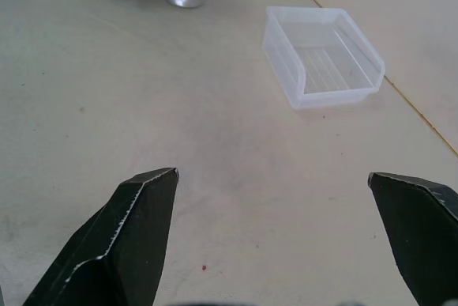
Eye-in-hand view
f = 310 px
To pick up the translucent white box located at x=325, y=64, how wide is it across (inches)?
4.4 in
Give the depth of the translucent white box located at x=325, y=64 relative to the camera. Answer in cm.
34.6 cm
